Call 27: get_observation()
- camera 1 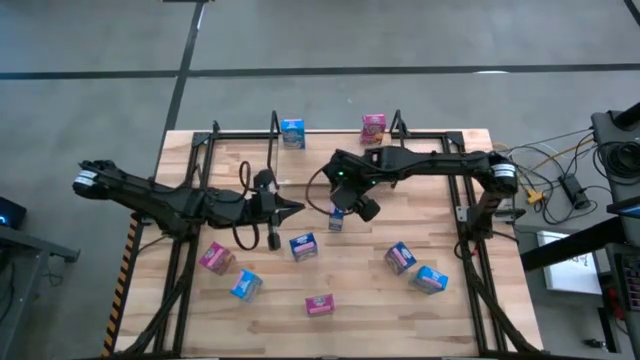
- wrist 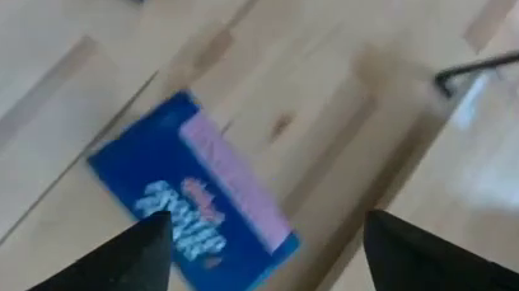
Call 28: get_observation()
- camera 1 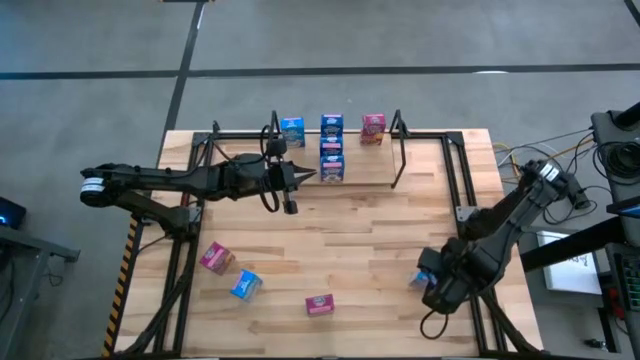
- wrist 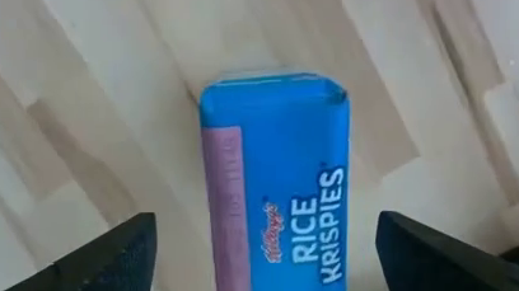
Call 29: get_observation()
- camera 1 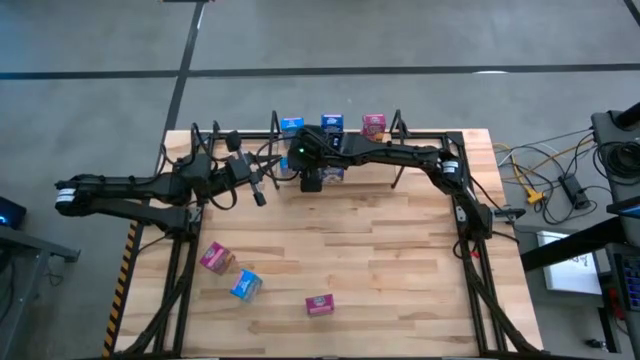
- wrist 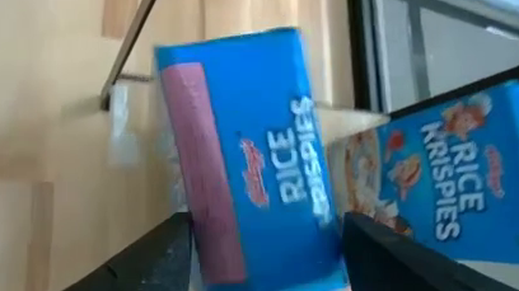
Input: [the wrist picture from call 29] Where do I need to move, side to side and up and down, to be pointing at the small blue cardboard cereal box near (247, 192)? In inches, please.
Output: 0.3 inches to the left and 0.5 inches up
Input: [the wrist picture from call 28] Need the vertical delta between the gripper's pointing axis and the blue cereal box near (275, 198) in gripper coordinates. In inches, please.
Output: 0.3 inches up
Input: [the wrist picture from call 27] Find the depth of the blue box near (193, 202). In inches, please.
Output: 5.3 inches
